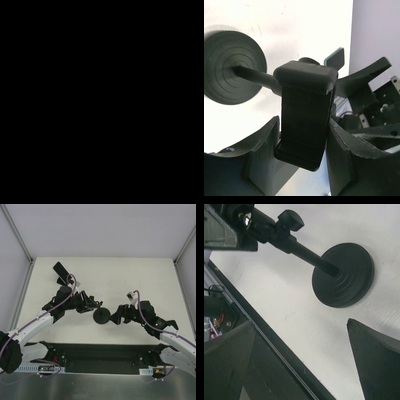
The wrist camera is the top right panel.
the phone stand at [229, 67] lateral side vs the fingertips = left
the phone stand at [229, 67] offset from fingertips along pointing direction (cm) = 10.9
